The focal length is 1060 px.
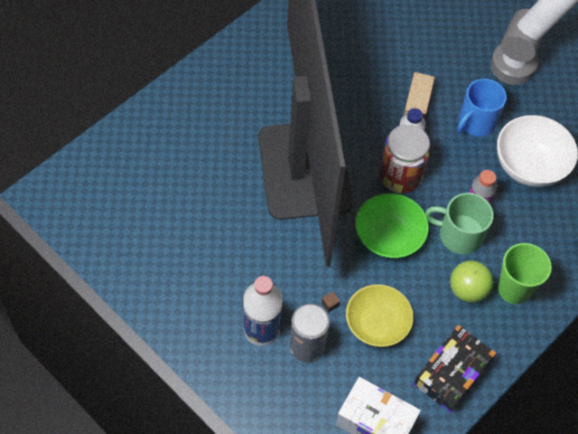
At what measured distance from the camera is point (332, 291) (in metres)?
1.993

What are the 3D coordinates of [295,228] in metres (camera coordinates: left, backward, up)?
(-0.013, -2.085, -0.022)

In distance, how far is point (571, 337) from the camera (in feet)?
8.782

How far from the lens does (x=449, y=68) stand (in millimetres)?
2289

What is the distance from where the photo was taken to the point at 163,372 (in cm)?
161.0

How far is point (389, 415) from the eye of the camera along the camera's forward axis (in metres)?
1.836

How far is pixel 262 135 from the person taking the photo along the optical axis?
217.7 centimetres

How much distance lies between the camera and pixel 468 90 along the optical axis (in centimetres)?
215.1

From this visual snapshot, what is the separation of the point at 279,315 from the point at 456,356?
0.331 m

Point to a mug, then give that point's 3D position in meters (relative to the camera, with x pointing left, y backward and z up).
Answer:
(485,100), at (-0.411, -2.223, 0.243)

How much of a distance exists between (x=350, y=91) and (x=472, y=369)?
0.669m

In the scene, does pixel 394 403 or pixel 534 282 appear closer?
pixel 394 403

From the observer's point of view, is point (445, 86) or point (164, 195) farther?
point (445, 86)

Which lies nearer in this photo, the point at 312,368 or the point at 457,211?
the point at 312,368

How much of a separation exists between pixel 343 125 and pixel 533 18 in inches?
17.15

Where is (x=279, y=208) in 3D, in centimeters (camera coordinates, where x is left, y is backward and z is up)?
(1.9, -209.4, 1.7)

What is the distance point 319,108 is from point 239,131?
419 millimetres

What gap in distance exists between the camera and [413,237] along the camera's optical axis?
2.071 m
